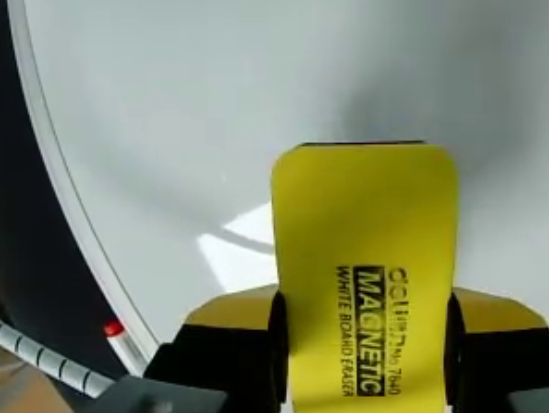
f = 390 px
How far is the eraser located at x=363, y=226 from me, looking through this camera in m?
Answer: Its depth is about 0.10 metres.
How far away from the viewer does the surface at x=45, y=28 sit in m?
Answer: 0.20 metres, roughly.
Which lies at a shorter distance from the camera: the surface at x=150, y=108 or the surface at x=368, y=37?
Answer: The surface at x=368, y=37 is closer to the camera.
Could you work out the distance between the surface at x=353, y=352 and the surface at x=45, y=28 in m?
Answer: It's about 0.24 metres.
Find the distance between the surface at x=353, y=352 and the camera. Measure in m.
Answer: 0.10 metres.
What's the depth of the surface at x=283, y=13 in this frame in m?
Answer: Around 0.17 metres.
